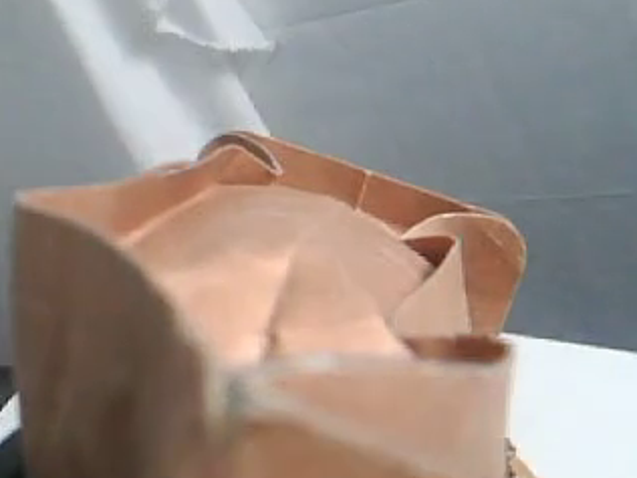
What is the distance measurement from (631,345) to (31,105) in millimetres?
786

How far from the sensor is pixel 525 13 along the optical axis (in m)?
0.94

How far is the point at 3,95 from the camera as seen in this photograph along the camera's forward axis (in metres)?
1.29

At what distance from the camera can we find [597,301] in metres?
1.14

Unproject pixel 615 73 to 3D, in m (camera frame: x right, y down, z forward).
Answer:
(0.264, -0.148, 0.935)

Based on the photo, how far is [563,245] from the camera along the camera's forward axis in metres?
1.10

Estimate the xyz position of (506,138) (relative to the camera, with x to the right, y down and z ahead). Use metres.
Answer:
(0.190, -0.102, 1.041)

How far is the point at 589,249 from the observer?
3.579ft

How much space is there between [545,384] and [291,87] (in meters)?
0.57

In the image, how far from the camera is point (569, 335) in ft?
3.93

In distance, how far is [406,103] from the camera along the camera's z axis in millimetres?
1073

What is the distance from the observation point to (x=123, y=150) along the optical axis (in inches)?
47.23

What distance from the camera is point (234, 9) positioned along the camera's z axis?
1080mm

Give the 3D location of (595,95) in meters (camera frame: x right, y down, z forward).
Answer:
(0.254, -0.132, 0.961)
